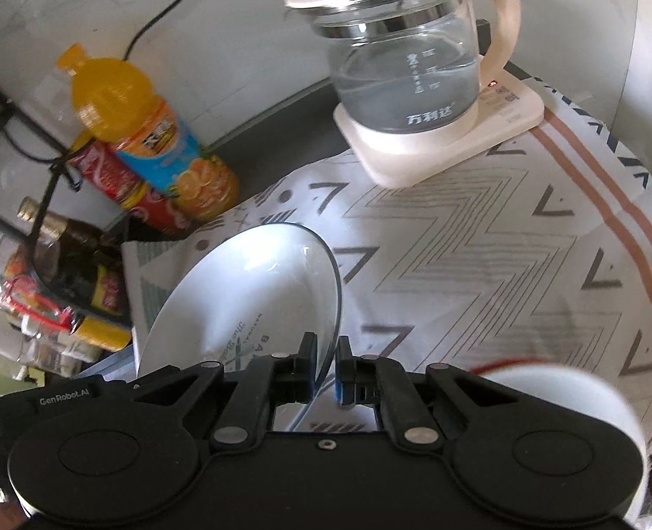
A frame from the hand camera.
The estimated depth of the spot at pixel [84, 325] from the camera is 288 mm.
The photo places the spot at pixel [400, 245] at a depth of 287 mm.
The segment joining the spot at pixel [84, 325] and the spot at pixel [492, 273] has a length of 417 mm.
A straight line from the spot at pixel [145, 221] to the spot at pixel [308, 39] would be 307 mm long.
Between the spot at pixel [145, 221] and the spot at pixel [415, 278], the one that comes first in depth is the spot at pixel [415, 278].
